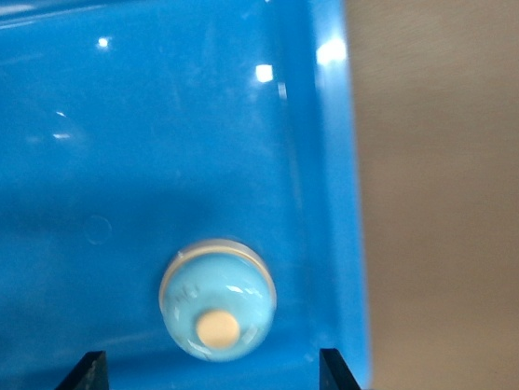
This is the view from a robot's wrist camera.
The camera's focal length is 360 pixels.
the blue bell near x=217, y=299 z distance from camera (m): 0.18
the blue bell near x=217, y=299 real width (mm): 62
